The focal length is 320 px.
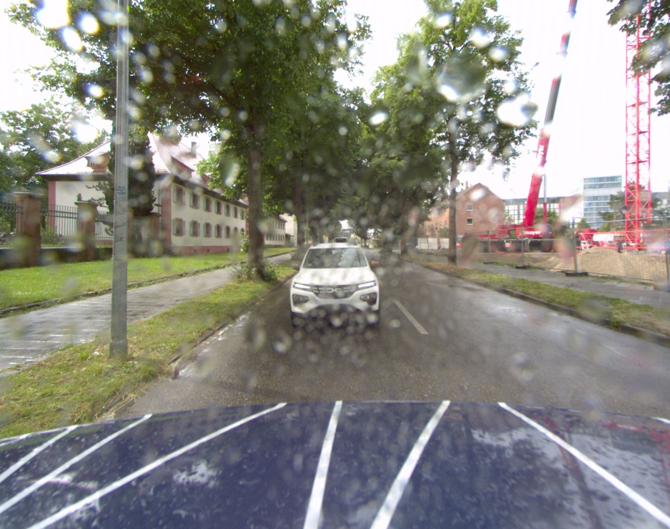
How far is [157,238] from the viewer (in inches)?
1025

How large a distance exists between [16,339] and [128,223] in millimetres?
20162

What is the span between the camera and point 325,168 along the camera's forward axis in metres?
23.2

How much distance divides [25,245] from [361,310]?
60.5 ft

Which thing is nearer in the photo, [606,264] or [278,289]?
[278,289]

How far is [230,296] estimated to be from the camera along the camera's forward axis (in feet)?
29.3

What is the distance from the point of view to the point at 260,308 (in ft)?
27.2

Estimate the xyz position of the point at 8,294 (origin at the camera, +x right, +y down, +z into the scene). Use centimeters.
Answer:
(-840, 75, 843)

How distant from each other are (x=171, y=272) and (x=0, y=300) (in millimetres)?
5852

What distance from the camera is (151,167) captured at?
2457cm

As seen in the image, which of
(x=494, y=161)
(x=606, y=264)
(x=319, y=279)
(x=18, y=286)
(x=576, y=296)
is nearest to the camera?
(x=319, y=279)

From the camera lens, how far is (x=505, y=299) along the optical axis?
908 cm

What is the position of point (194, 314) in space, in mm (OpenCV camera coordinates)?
(-3015, 1051, 7016)

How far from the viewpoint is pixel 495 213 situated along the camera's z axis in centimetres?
6080

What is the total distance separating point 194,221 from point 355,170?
17.6 metres

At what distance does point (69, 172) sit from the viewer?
90.1 feet

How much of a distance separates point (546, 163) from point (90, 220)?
1998 inches

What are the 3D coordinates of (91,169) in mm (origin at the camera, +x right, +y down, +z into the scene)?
(-21370, -8429, 27849)

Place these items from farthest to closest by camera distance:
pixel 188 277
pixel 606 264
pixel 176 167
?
pixel 176 167, pixel 606 264, pixel 188 277

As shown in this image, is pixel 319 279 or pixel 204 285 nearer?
pixel 319 279

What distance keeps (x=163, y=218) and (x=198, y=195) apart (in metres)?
6.50

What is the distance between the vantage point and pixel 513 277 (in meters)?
12.8

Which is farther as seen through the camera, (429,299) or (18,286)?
(18,286)
